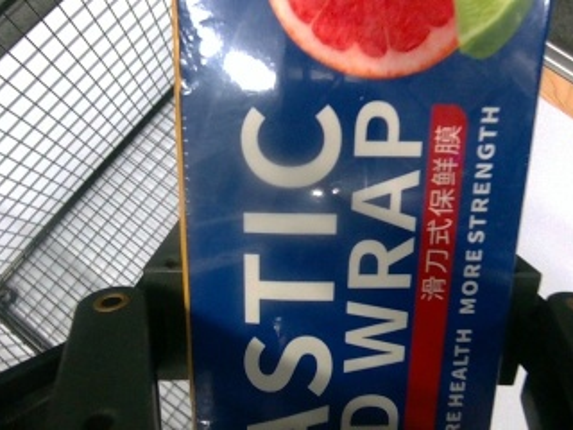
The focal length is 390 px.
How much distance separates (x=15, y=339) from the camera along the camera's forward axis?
0.999ft

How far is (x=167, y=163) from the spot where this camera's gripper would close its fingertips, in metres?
0.256

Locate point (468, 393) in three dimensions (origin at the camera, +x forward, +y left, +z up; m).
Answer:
(0.059, -0.028, -0.027)

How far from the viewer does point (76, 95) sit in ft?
0.924

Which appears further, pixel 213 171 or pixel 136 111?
pixel 136 111

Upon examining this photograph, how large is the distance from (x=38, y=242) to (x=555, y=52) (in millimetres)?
492

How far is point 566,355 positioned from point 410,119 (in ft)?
0.124

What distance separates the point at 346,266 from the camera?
0.176ft

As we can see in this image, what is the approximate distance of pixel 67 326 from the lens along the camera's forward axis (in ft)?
1.016

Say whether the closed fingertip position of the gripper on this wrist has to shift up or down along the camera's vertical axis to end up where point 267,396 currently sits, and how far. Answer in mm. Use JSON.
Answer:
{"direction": "down", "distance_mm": 21}

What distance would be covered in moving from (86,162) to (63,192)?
0.104ft

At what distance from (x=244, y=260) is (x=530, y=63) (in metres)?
0.044

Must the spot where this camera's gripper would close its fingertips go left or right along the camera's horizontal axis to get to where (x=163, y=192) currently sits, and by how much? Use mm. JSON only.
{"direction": "left", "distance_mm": 113}

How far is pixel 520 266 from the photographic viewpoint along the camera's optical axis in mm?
62

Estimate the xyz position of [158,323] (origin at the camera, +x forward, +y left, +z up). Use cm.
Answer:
(6.2, 2.0, -1.7)

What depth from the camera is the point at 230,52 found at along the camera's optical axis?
4.7 centimetres

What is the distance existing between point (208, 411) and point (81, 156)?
311 mm

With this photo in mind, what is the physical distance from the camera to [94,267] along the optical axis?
0.318 m

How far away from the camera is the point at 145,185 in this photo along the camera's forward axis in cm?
33.3

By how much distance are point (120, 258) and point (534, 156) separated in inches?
14.44

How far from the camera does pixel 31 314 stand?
12.20 inches

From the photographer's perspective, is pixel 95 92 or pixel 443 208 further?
pixel 95 92

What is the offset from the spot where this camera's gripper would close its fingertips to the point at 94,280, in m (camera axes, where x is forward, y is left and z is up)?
(0.204, 0.166, -0.047)

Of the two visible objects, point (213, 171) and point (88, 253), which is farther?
point (88, 253)

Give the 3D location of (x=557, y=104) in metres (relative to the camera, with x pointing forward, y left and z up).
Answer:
(0.354, -0.247, 0.100)
